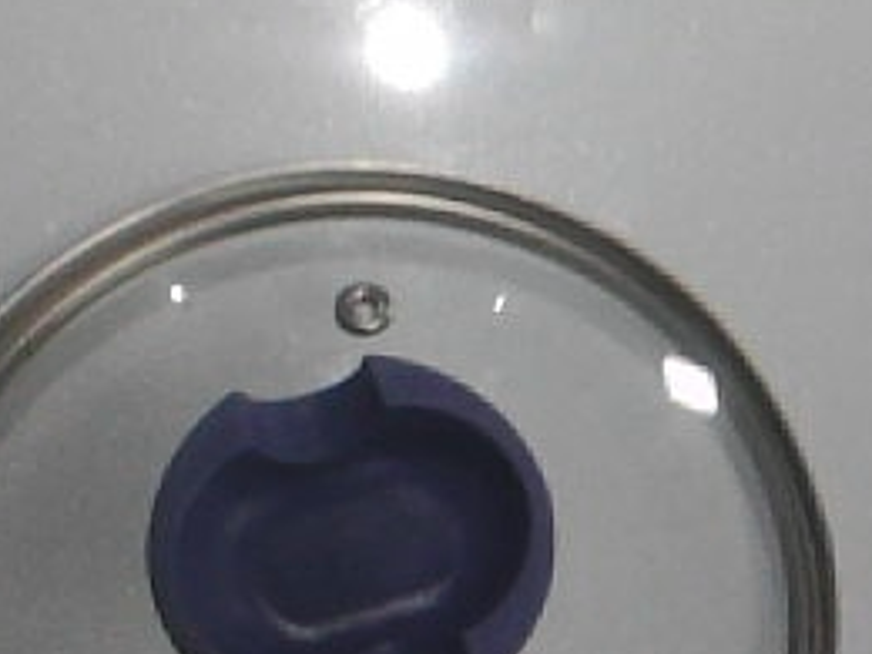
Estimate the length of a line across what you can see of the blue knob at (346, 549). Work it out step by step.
True span ≈ 6.1 cm
Edges: (154, 601), (546, 496)
Span in the image = sqrt((546 - 154)^2 + (601 - 496)^2) = 406 px
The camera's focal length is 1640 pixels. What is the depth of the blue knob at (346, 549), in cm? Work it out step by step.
Depth = focal length * true span / span in the image = 1640 * 6.1 / 406 = 24.6 cm
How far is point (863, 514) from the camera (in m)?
0.330
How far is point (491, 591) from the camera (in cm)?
25.6
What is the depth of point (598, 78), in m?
0.350
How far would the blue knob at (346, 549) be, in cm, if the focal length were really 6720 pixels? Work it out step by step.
Depth = focal length * true span / span in the image = 6720 * 6.1 / 406 = 101.0 cm
